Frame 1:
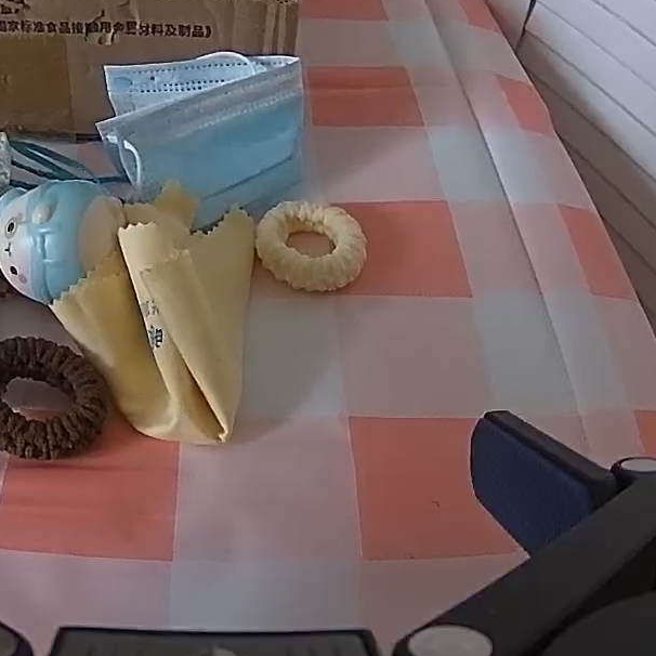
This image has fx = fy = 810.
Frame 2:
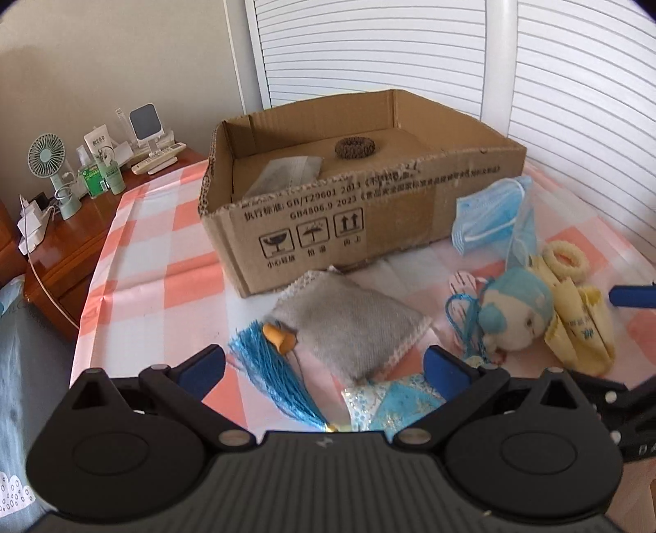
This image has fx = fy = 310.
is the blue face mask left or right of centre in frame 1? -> left
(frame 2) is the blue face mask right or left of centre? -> right
